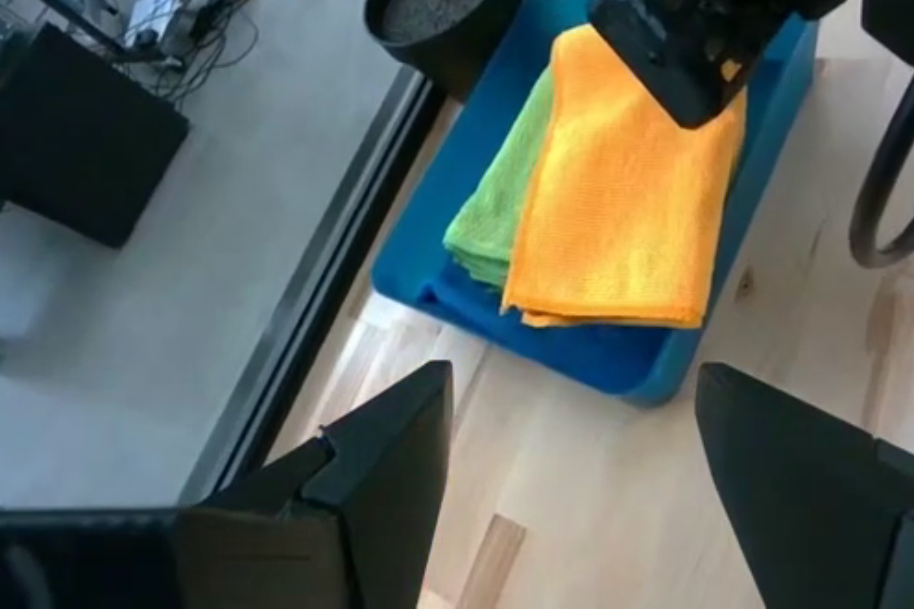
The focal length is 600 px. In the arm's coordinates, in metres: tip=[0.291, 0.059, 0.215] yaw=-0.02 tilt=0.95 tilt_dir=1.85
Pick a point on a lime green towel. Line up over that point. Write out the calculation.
Lime green towel: pixel (503, 187)
Spot straight below the gripper: (721, 542)
Error right in the picture ≈ -0.083 m
Error up in the picture ≈ 0.186 m
Picture right, in the arm's axes = (cos(yaw), sin(yaw)) = (cos(-0.02), sin(-0.02)) = (1.000, -0.020)
Picture up, in the arm's axes = (-sin(yaw), cos(yaw)) = (0.020, 1.000)
Move = error right × picture right + error up × picture up = -0.083 × (1.000, -0.020) + 0.186 × (0.020, 1.000) = (-0.079, 0.188) m
Goal = tip + move = (0.291, 0.059) + (-0.079, 0.188) = (0.212, 0.247) m
Distance to move = √((-0.079)² + 0.188²) = 0.204 m
Lined up already (within 0.02 m)? 0.204 ≥ 0.02, so no
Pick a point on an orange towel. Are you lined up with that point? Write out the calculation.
Orange towel: pixel (628, 187)
Spot straight below the gripper: (721, 542)
Error right in the picture ≈ -0.008 m
Error up in the picture ≈ 0.149 m
Picture right, in the arm's axes = (cos(yaw), sin(yaw)) = (cos(-0.02), sin(-0.02)) = (1.000, -0.020)
Picture up, in the arm's axes = (-sin(yaw), cos(yaw)) = (0.020, 1.000)
Move = error right × picture right + error up × picture up = -0.008 × (1.000, -0.020) + 0.149 × (0.020, 1.000) = (-0.005, 0.149) m
Goal = tip + move = (0.291, 0.059) + (-0.005, 0.149) = (0.286, 0.208) m
Distance to move = √((-0.005)² + 0.149²) = 0.149 m
Lined up (within 0.02 m)? 0.149 ≥ 0.02, so no
